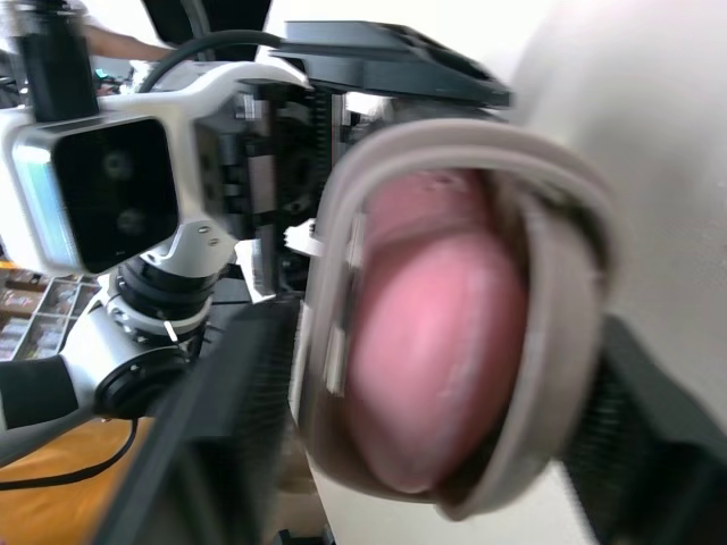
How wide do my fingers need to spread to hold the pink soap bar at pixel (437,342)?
about 2.6cm

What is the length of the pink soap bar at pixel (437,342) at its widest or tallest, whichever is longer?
about 4.9cm

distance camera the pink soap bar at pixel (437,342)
about 5.9cm

